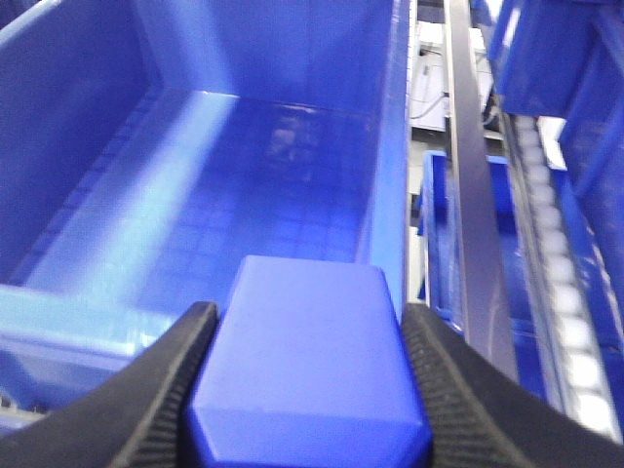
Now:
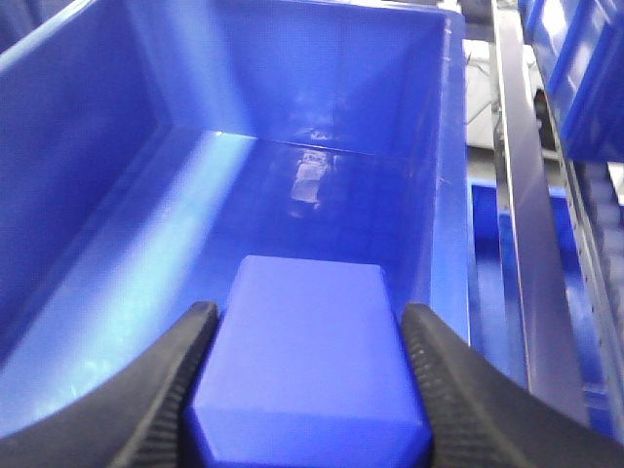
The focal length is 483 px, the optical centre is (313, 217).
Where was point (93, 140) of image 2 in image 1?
[98, 94]
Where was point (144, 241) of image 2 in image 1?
[146, 179]
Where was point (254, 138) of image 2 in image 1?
[237, 97]
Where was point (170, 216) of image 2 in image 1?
[167, 160]
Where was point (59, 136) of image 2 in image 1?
[73, 87]
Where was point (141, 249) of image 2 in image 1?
[144, 185]
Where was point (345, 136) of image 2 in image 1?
[316, 94]
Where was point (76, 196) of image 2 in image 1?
[86, 141]
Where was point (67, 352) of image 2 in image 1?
[89, 261]
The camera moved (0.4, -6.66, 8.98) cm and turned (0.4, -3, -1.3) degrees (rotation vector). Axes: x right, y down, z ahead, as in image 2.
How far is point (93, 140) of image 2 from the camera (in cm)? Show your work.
In image 1: (98, 94)
Lens distortion: small
With the camera's turn undone = (98, 94) rotated by (-0.4, 3, 1.3) degrees = (131, 96)
Shift in y = 96 - 140 = -44 px
Pixels from centre = 96 - 217 = -121 px
Depth = (focal length × move down - pixels from centre × move ahead) / shift = (483 × (-6.66) - (-121) × 8.98) / (-44) = (-3216.78 - (-1086.58)) / (-44) = -2130.2 / (-44) = 48.4 cm
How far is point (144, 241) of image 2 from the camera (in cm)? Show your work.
In image 1: (146, 179)
Lens distortion: small
With the camera's turn undone = (146, 179) rotated by (-0.4, 3, 1.3) degrees = (175, 180)
Shift in y = 180 - 241 = -61 px
Pixels from centre = 180 - 217 = -37 px
Depth = (focal length × move down - pixels from centre × move ahead) / shift = (483 × (-6.66) - (-37) × 8.98) / (-61) = (-3216.78 - (-332.26)) / (-61) = -2884.52 / (-61) = 47.3 cm
